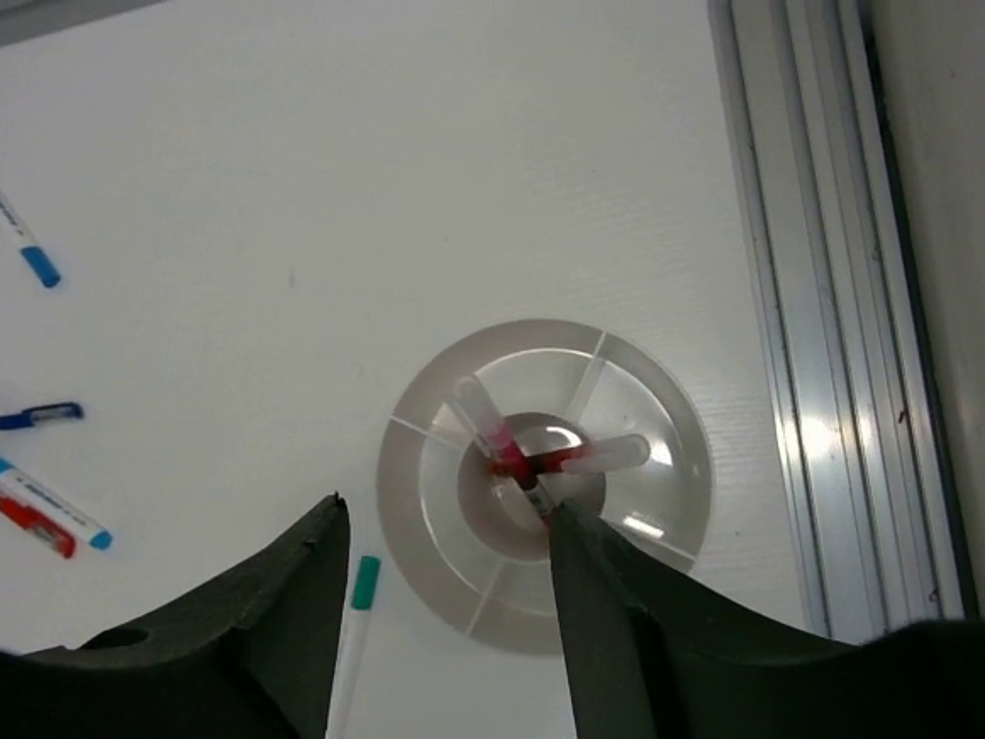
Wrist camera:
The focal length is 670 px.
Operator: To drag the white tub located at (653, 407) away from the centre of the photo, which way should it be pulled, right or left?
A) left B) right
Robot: B
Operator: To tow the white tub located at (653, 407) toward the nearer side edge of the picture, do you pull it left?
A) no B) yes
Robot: A
